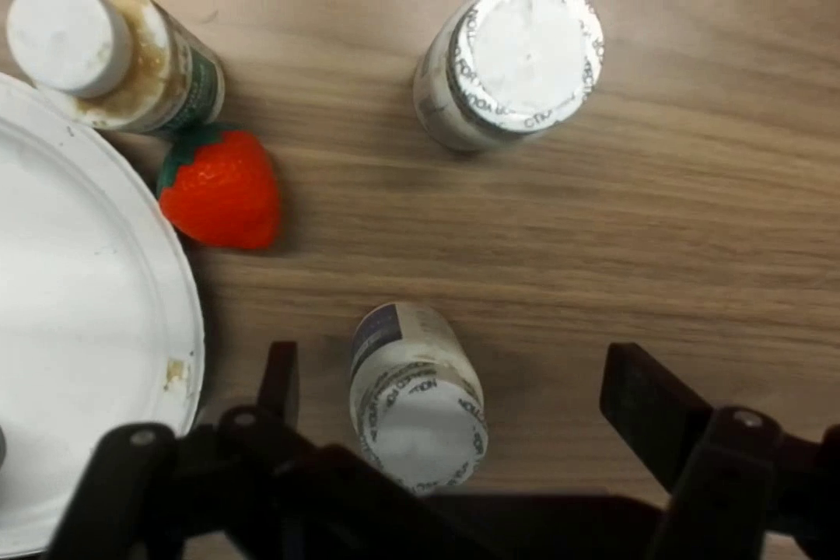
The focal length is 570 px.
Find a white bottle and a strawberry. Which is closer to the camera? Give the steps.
White bottle: pixel (127, 72), depth ≈ 15.5 cm
Strawberry: pixel (216, 185), depth ≈ 20.1 cm
Compare the depths: 15.5 < 20.1
Closer to the camera: white bottle
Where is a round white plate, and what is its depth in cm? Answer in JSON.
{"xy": [22, 309], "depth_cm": 25.4}
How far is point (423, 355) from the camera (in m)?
0.188
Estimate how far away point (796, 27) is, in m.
0.226
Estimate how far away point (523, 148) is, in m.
0.238
